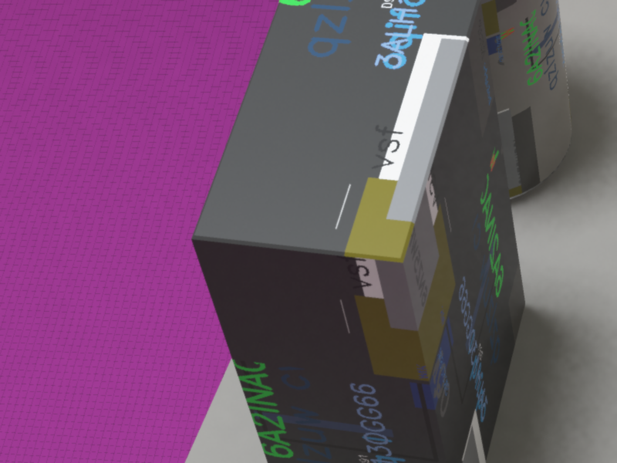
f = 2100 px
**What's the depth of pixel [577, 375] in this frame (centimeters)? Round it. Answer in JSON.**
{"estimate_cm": 70}

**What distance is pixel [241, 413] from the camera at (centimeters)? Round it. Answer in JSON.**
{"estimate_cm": 71}

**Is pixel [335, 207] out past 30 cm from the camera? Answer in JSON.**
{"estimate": true}

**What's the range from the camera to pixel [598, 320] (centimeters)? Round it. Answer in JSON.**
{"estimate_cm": 71}

